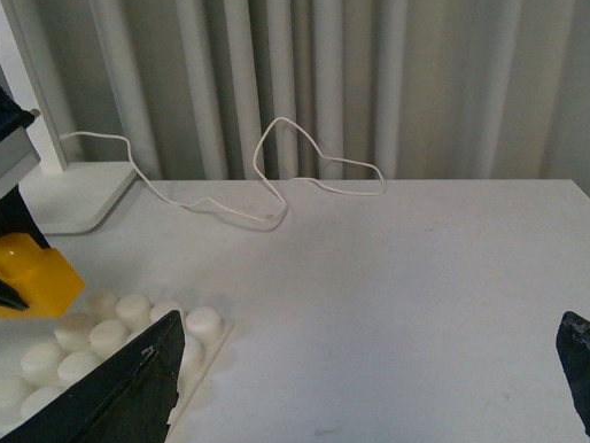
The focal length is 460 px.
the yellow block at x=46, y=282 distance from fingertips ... 10.2 inches
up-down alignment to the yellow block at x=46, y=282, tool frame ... 4.2 inches down
